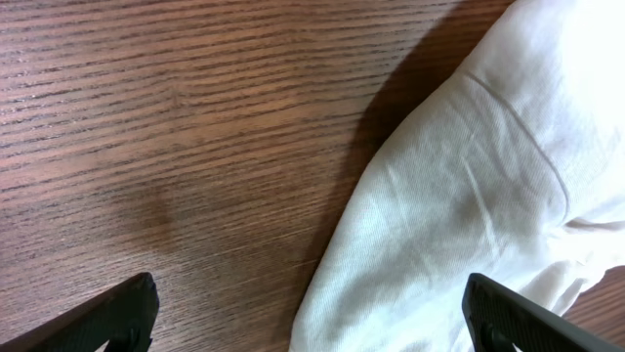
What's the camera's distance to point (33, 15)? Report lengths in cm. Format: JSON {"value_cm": 8.4}
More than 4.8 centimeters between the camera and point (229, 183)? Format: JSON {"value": true}
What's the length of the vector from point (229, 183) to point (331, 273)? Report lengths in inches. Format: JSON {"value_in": 2.2}
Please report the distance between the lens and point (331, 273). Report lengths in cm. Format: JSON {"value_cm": 12.9}
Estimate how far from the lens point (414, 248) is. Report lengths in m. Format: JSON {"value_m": 0.134}
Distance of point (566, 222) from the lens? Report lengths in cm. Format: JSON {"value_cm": 15.7}
